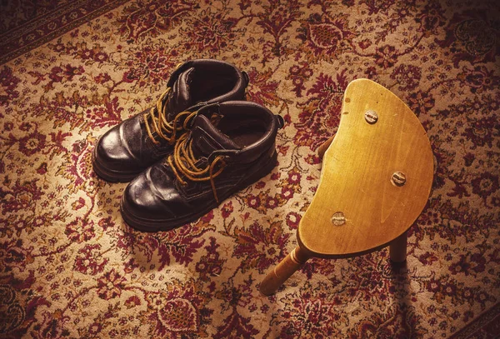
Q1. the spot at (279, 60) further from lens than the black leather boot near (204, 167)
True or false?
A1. true

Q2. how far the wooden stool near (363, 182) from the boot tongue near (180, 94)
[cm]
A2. They're about 32 cm apart.

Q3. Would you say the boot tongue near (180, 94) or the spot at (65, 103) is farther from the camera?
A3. The farther one is the spot at (65, 103).

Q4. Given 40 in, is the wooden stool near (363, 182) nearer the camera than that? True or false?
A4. true

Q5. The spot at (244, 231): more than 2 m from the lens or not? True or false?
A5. false

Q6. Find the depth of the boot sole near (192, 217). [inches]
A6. Close to 35 in.

